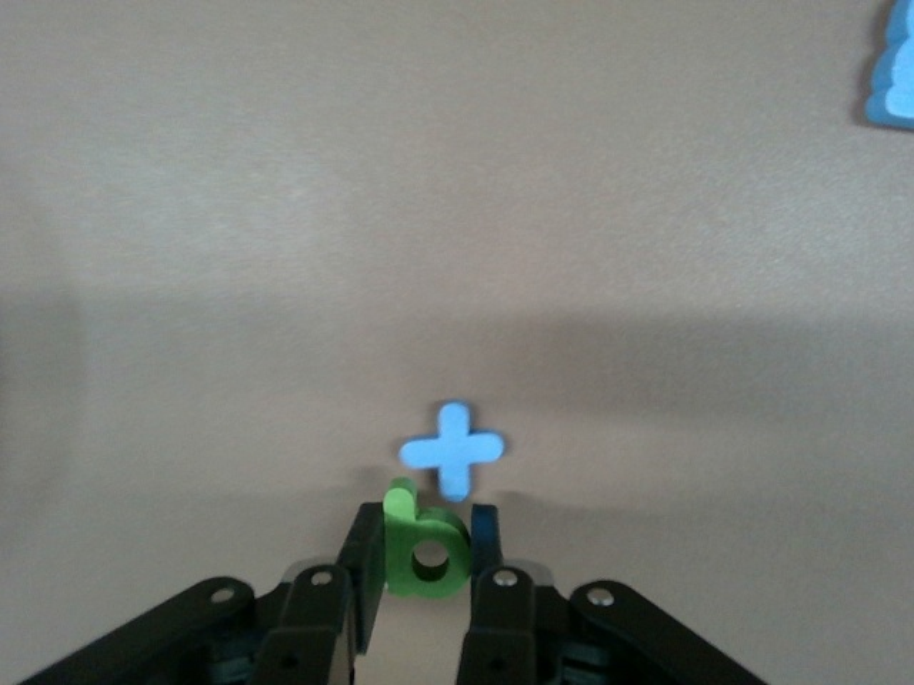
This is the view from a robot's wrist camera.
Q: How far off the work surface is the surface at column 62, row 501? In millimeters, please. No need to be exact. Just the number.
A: 0
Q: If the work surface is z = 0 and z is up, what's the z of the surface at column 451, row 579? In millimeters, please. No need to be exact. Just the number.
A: 17
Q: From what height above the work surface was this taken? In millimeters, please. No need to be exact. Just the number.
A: 166
